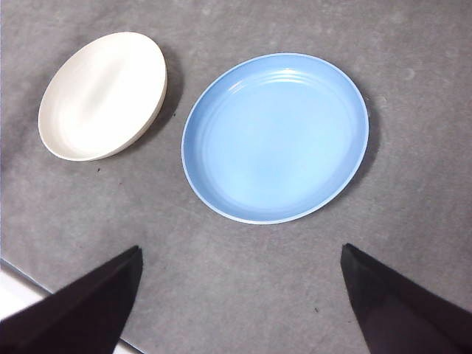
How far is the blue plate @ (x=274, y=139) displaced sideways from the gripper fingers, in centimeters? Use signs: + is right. +3.6
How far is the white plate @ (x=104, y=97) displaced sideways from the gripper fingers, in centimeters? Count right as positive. -19.5
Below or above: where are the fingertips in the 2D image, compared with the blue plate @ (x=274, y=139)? below
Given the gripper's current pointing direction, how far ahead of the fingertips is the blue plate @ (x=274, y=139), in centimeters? 25.4
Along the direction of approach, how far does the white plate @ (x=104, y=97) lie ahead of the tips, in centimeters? 37.7
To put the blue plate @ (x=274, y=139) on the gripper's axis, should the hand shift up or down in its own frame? down
